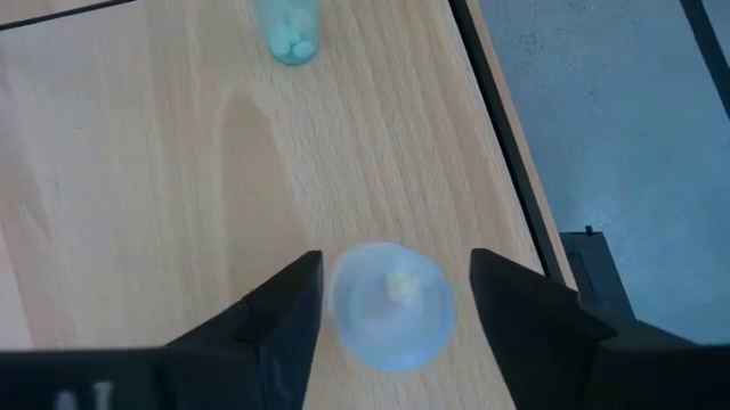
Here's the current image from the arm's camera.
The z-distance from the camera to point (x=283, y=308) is 6.9 centimeters.
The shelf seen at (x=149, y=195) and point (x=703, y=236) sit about 130.8 centimeters from each other.
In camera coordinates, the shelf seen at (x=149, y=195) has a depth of 15.1 centimeters.
